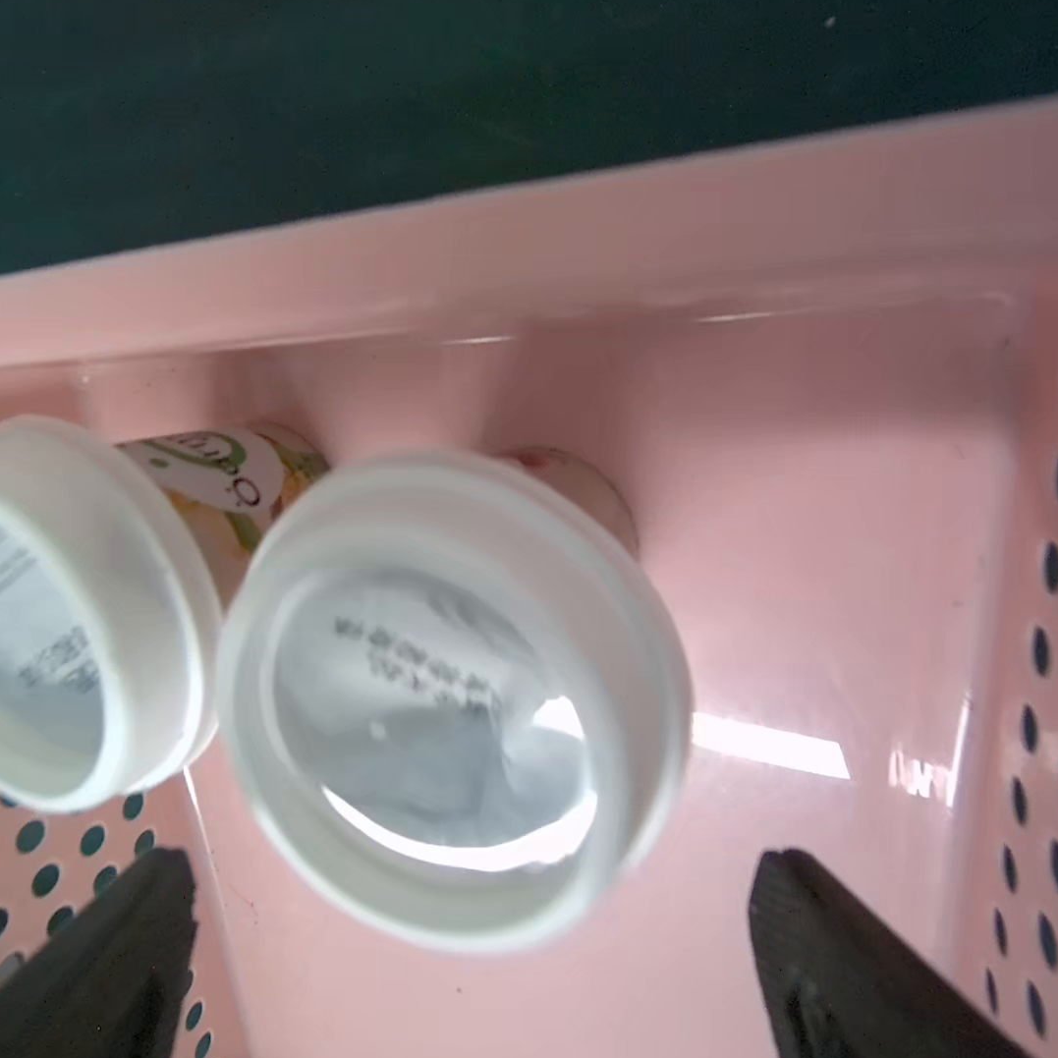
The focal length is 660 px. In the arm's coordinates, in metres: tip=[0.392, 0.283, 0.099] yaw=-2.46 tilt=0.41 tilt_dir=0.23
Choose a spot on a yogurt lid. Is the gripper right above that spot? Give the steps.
Yogurt lid: at (455, 698)
Spot straight below the gripper: (462, 893)
Error right in the picture ≈ -0.004 m
Error up in the picture ≈ 0.025 m
Picture right, in the arm's axes = (cos(yaw), sin(yaw)) = (cos(-2.46), sin(-2.46)) = (-0.777, -0.630)
Picture up, in the arm's axes = (-sin(yaw), cos(yaw)) = (0.630, -0.777)
Move = error right × picture right + error up × picture up = -0.004 × (-0.777, -0.630) + 0.025 × (0.630, -0.777) = (0.019, -0.017) m
Target = tip + move = (0.392, 0.283) + (0.019, -0.017) = (0.411, 0.266) m
Length of the move = √(0.019² + (-0.017)²) = 0.025 m
Lined up (within 0.02 m)? 0.025 ≥ 0.02, so no
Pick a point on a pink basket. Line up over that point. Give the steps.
Pink basket: at (842, 564)
Spot straight below the gripper: (462, 893)
Error right in the picture ≈ 0.055 m
Error up in the picture ≈ 0.028 m
Picture right, in the arm's axes = (cos(yaw), sin(yaw)) = (cos(-2.46), sin(-2.46)) = (-0.777, -0.630)
Picture up, in the arm's axes = (-sin(yaw), cos(yaw)) = (0.630, -0.777)
Move = error right × picture right + error up × picture up = 0.055 × (-0.777, -0.630) + 0.028 × (0.630, -0.777) = (-0.025, -0.056) m
Target = tip + move = (0.392, 0.283) + (-0.025, -0.056) = (0.367, 0.227) m
Length of the move = √((-0.025)² + (-0.056)²) = 0.061 m
Lined up to begin with (within 0.02 m)? 0.061 ≥ 0.02, so no
